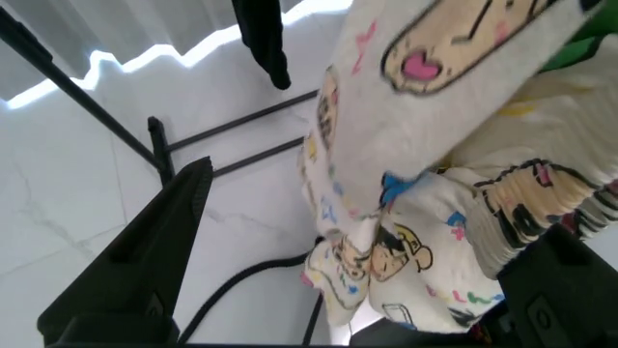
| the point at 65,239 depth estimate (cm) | 83.9 |
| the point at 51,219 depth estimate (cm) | 86.2 |
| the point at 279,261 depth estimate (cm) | 79.4 |
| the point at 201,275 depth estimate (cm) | 79.2 |
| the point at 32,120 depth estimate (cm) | 96.6 |
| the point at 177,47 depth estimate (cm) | 97.7 |
